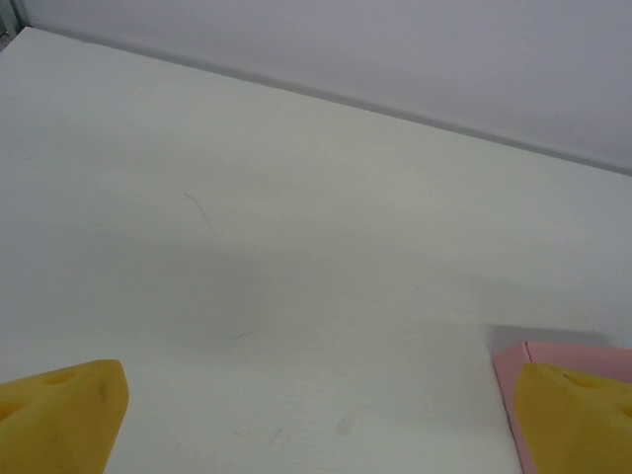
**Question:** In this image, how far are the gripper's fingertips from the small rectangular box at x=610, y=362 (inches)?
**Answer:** Distance is 12.5 inches.

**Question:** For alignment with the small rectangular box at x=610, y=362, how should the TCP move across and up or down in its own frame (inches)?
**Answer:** Move 9.0 inches to the right and 5.9 inches down.

